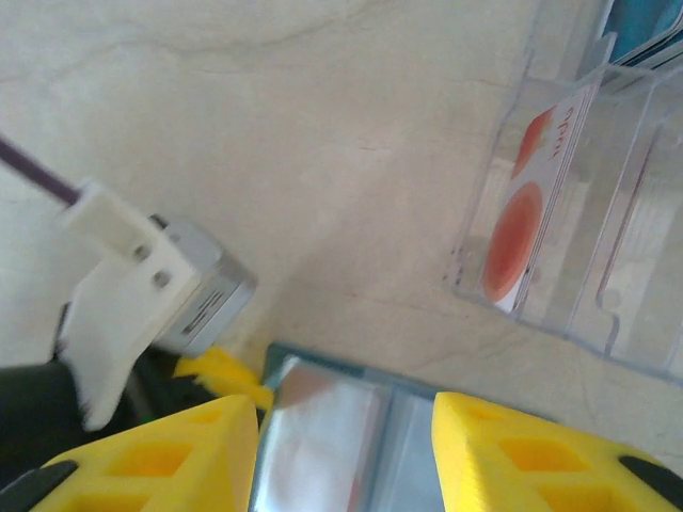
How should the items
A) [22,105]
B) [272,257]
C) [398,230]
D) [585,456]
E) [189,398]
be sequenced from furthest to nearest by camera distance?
1. [22,105]
2. [272,257]
3. [398,230]
4. [189,398]
5. [585,456]

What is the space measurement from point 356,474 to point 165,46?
28.5 cm

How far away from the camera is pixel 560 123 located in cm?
16.6

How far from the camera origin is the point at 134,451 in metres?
0.07

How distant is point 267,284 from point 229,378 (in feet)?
0.19

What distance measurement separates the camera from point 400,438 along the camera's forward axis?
8.82 inches

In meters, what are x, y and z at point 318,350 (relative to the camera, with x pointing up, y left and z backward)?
(-0.053, 0.010, -0.238)

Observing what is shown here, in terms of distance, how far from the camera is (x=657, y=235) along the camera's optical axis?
0.19 m

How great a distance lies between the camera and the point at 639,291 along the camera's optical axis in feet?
0.63

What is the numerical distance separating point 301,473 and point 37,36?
346 mm

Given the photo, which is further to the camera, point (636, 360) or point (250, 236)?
point (250, 236)

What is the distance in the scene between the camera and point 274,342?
0.804 ft

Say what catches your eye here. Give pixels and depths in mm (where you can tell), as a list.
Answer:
- clear plastic case [576, 288]
- credit cards [514, 229]: 181 mm

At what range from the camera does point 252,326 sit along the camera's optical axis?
9.81 inches

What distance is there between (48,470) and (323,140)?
20.3cm

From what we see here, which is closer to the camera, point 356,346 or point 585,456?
point 585,456

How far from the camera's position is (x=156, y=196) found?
0.879 feet

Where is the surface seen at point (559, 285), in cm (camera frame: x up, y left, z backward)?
(-1.4, -10.8, -20.2)
